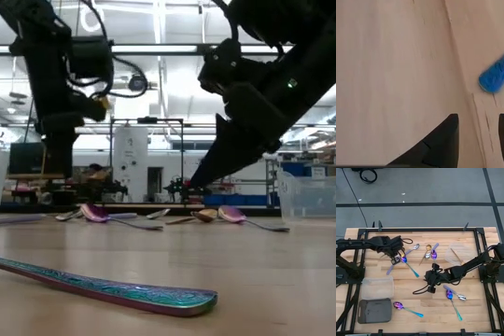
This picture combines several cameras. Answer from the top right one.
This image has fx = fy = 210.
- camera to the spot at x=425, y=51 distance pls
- 190 mm
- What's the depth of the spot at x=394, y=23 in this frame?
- 206 mm
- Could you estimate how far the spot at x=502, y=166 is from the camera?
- 141 mm
